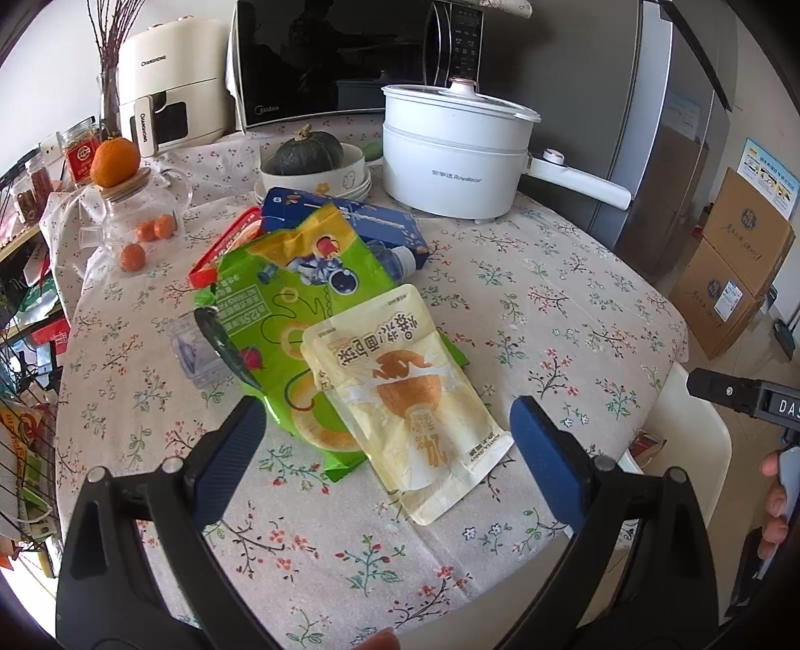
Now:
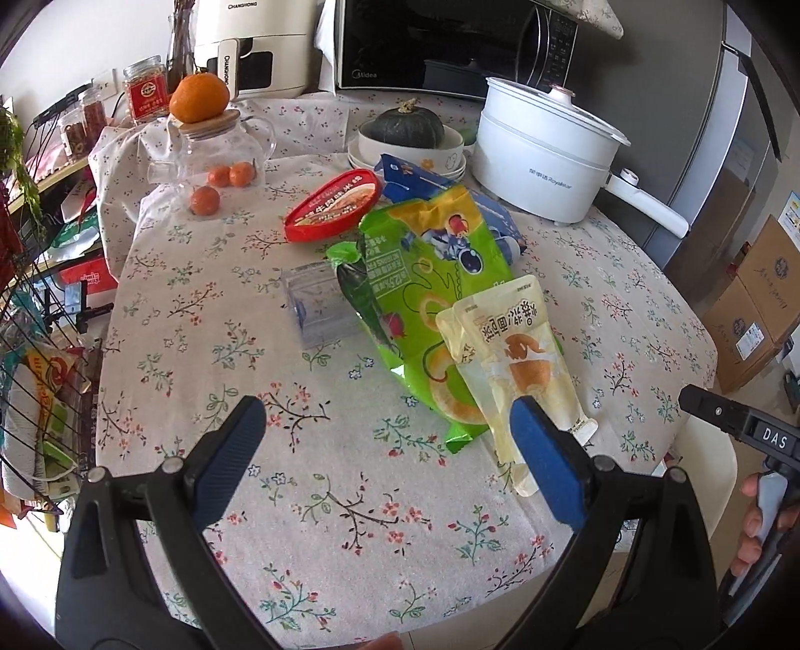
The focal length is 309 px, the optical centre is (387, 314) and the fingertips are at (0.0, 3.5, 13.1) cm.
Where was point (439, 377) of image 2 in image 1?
[304, 406]
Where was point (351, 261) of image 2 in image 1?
[208, 304]
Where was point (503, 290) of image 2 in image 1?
[369, 307]
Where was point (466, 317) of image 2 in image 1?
[318, 342]
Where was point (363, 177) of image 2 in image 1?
[255, 214]
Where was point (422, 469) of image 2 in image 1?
[305, 498]
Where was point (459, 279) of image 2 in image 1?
[329, 303]
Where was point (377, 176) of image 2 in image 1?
[261, 212]
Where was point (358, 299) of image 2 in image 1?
[219, 338]
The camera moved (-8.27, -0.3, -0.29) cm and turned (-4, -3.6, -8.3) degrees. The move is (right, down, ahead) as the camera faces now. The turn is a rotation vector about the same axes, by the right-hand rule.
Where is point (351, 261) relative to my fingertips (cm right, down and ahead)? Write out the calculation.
Same point in image 1: (208, 304)
Lens distortion: too large to triangulate
Estimated depth ≈ 18.6 cm
Right of the camera = (x - centre x) × depth / focal length = (351 - 387) × 18.6 / 309 = -2.2 cm
Down from the camera = (y - centre y) × depth / focal length = (261 - 314) × 18.6 / 309 = -3.2 cm
From the fingertips = (right, down, depth) - fingertips = (-2.2, -3.2, 18.6) - (0.0, 3.5, 13.1) = (-2.2, -6.7, 5.5) cm
Between the fingers? no
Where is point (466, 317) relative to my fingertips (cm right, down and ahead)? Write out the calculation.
Same point in image 1: (318, 342)
Lens distortion: small
With the camera's turn undone = (318, 342) rotated by (4, 3.6, 8.3) degrees = (337, 312)
Disparity in x = 337 - 466 = -129 px
Pixels from centre = 337 - 387 = -50 px
Depth = (focal length × move right - pixels from centre × move ahead) / disparity = (309 × (-8.27) - (-50) × (-0.29)) / (-129) = (-2555.43 - 14.5) / (-129) = -2569.93 / (-129) = 19.9 cm
Right of the camera = (x - centre x) × depth / focal length = (466 - 387) × 19.9 / 309 = 5.1 cm
Down from the camera = (y - centre y) × depth / focal length = (317 - 314) × 19.9 / 309 = 0.2 cm
From the fingertips = (right, down, depth) - fingertips = (5.1, 0.2, 19.9) - (0.0, 3.5, 13.1) = (5.1, -3.3, 6.8) cm
Between the fingers? no
